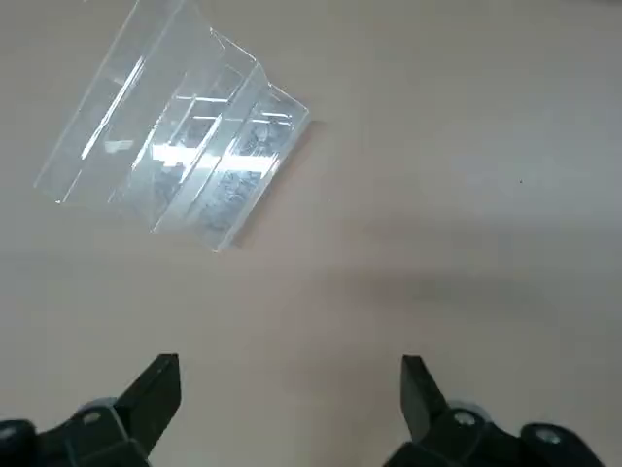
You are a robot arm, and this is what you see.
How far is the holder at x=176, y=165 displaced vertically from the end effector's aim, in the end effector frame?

Up 10.1 centimetres

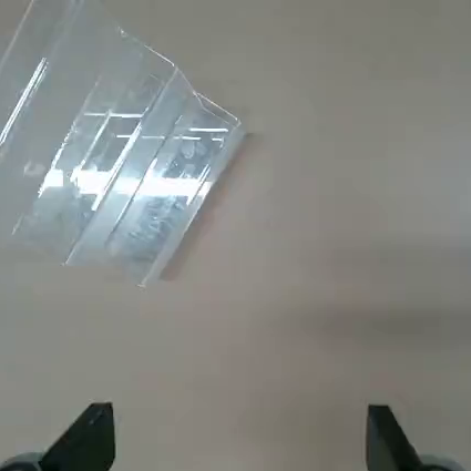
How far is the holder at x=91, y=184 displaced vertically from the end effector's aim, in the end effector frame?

Up 10.6 centimetres

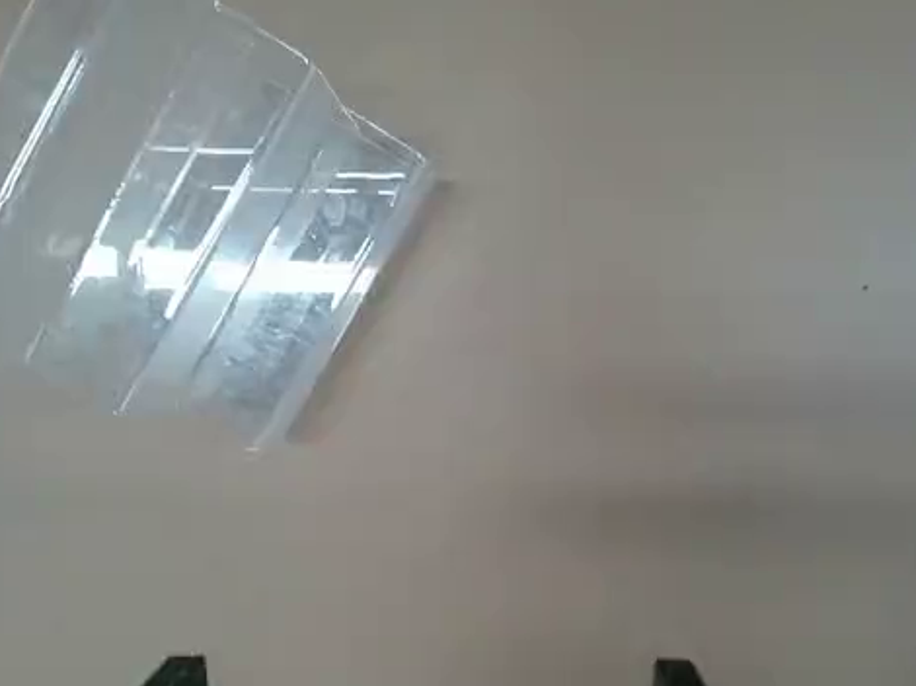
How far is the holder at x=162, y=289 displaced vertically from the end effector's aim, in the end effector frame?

Up 9.5 centimetres

